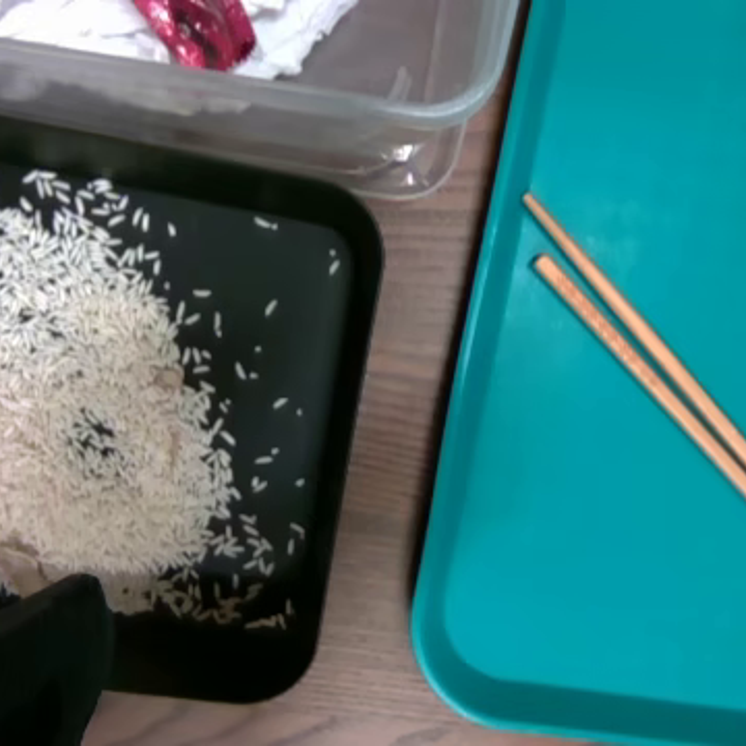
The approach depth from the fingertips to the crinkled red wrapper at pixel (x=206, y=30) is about 7.1 inches.
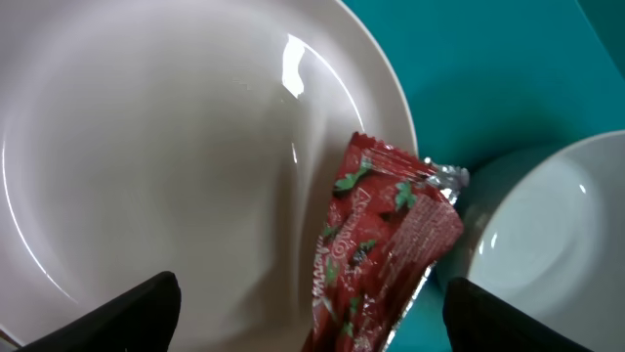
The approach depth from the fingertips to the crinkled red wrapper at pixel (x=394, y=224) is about 1.1 inches.
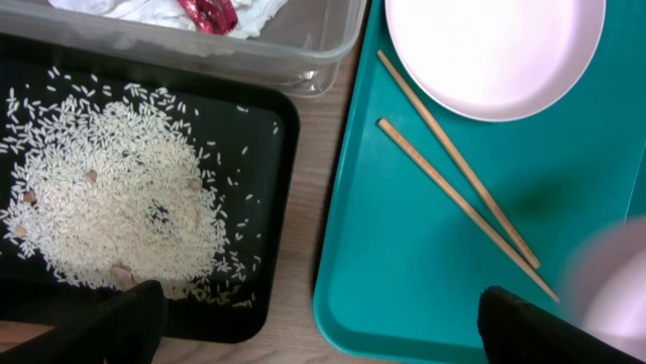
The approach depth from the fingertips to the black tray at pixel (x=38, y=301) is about 4.4 inches.
